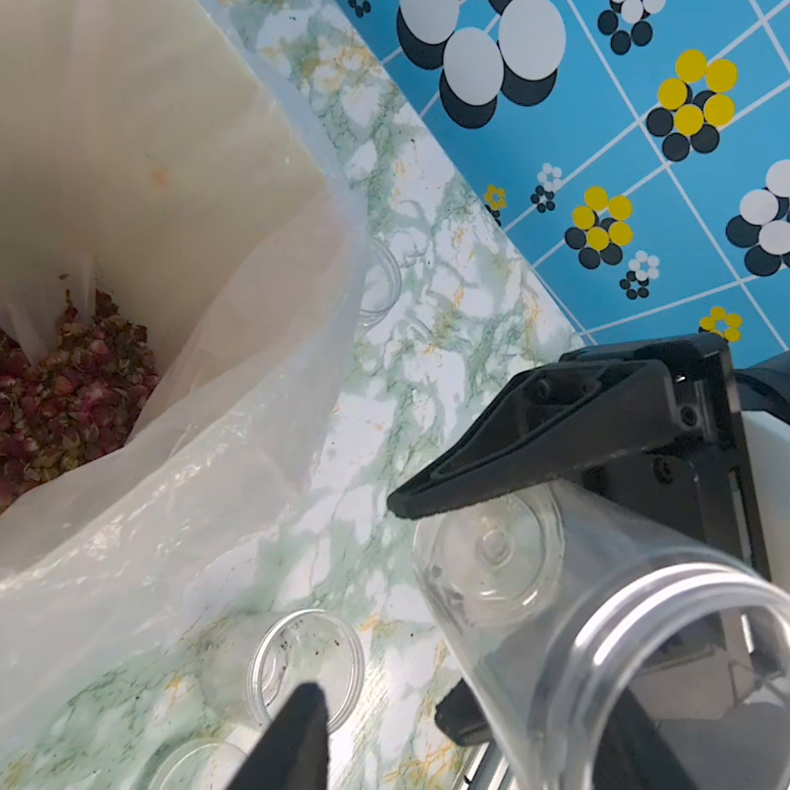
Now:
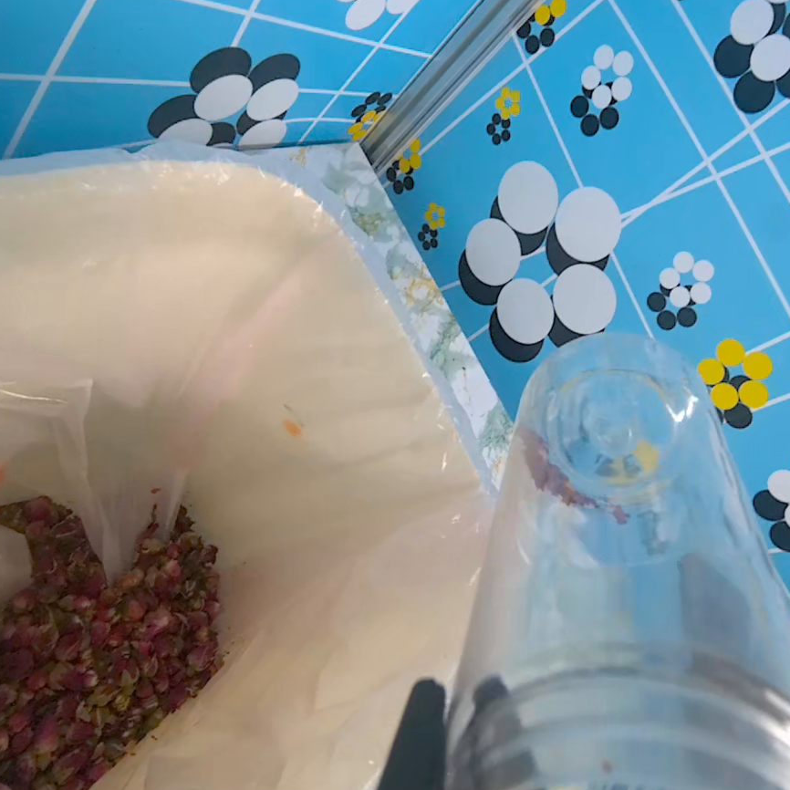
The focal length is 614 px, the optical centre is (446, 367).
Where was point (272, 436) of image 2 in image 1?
[144, 192]
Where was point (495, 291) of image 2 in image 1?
[439, 50]
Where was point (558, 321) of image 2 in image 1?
[509, 71]
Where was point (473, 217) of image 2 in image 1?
out of view
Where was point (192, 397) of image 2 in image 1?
[56, 165]
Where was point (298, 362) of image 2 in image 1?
[135, 95]
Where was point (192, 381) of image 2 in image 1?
[47, 146]
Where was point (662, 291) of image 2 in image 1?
[613, 7]
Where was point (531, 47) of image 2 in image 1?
out of view
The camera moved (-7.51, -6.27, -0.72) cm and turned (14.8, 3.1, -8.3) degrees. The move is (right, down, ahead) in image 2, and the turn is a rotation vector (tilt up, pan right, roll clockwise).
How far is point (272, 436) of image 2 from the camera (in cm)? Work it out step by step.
Match in image 1: (144, 192)
Lens distortion: small, but non-square pixels can throw off triangulation
Estimated depth: about 34.4 cm
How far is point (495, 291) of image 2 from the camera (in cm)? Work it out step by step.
Match in image 1: (439, 50)
Lens distortion: small, but non-square pixels can throw off triangulation
Estimated depth: about 78.9 cm
